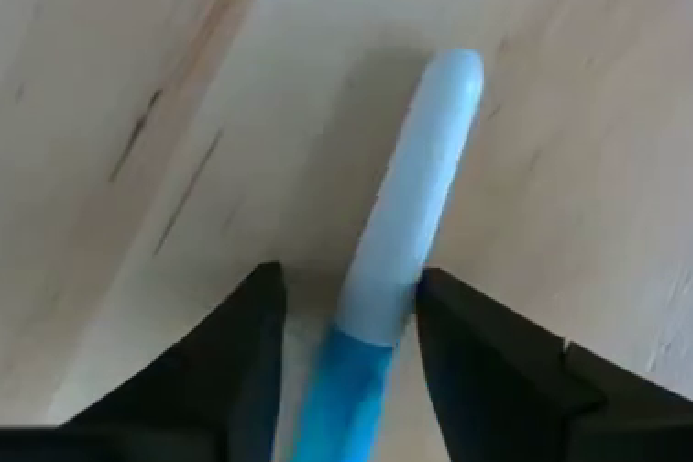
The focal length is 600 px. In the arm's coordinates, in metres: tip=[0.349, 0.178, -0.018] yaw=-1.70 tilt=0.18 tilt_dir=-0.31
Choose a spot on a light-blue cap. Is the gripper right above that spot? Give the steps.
Light-blue cap: pixel (404, 222)
Going straight down, the gripper lands at: (362, 302)
Offset right in the image ≈ 0.004 m
Offset up in the image ≈ 0.019 m
Image right, in the arm's axes = (cos(yaw), sin(yaw)) = (cos(-1.70), sin(-1.70)) = (-0.129, -0.992)
Image up, in the arm's axes = (-sin(yaw), cos(yaw)) = (0.992, -0.129)
Move = offset right × image right + offset up × image up = 0.004 × (-0.129, -0.992) + 0.019 × (0.992, -0.129) = (0.018, -0.006) m
New position = tip + move = (0.349, 0.178) + (0.018, -0.006) = (0.367, 0.172) m
Distance to move = √(0.018² + (-0.006)²) = 0.019 m
Lined up (within 0.02 m)? 0.019 < 0.02, so yes
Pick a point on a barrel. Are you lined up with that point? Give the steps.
Barrel: pixel (385, 286)
Going straight down, the gripper lands at: (362, 302)
Offset right in the image ≈ 0.001 m
Offset up in the image ≈ 0.009 m
Image right, in the arm's axes = (cos(yaw), sin(yaw)) = (cos(-1.70), sin(-1.70)) = (-0.129, -0.992)
Image up, in the arm's axes = (-sin(yaw), cos(yaw)) = (0.992, -0.129)
Move = offset right × image right + offset up × image up = 0.001 × (-0.129, -0.992) + 0.009 × (0.992, -0.129) = (0.009, -0.002) m
New position = tip + move = (0.349, 0.178) + (0.009, -0.002) = (0.358, 0.176) m
Distance to move = √(0.009² + (-0.002)²) = 0.009 m
Lined up (within 0.02 m)? 0.009 < 0.02, so yes
